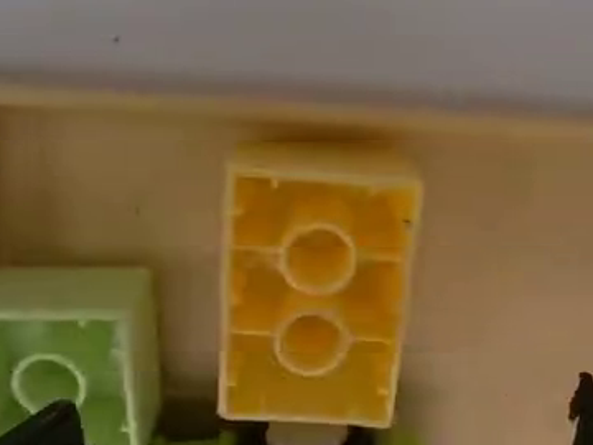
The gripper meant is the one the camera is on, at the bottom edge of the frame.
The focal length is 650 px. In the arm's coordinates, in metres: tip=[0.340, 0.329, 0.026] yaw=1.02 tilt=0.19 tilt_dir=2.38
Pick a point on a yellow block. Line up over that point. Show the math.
Yellow block: pixel (322, 216)
Going straight down, the gripper lands at: (325, 357)
Error right in the image ≈ 0.000 m
Error up in the image ≈ 0.026 m
Image right, in the arm's axes = (cos(yaw), sin(yaw)) = (cos(1.02), sin(1.02)) = (0.523, 0.852)
Image up, in the arm's axes = (-sin(yaw), cos(yaw)) = (-0.852, 0.523)
Move = error right · image right + error up · image up = 0.000 · (0.523, 0.852) + 0.026 · (-0.852, 0.523) = (-0.022, 0.014) m
Goal = tip + move = (0.340, 0.329) + (-0.022, 0.014) = (0.318, 0.343) m
Length of the move = √((-0.022)² + 0.014²) = 0.026 m
Lined up before the move (within 0.02 m)? 0.026 ≥ 0.02, so no
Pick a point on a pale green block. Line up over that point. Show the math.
Pale green block: pixel (40, 333)
Going straight down, the gripper lands at: (325, 357)
Error right in the image ≈ -0.052 m
Error up in the image ≈ 0.003 m
Image right, in the arm's axes = (cos(yaw), sin(yaw)) = (cos(1.02), sin(1.02)) = (0.523, 0.852)
Image up, in the arm's axes = (-sin(yaw), cos(yaw)) = (-0.852, 0.523)
Move = error right · image right + error up · image up = -0.052 · (0.523, 0.852) + 0.003 · (-0.852, 0.523) = (-0.030, -0.043) m
Goal = tip + move = (0.340, 0.329) + (-0.030, -0.043) = (0.310, 0.286) m
Length of the move = √((-0.030)² + (-0.043)²) = 0.052 m
Lined up before the move (within 0.02 m)? 0.052 ≥ 0.02, so no
